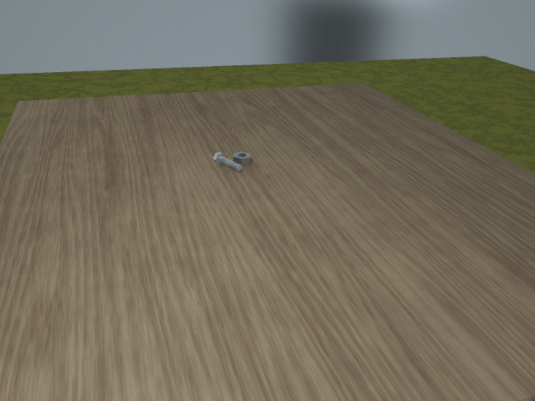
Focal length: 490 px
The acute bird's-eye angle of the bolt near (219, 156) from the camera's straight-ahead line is 46°.
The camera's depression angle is 28°.
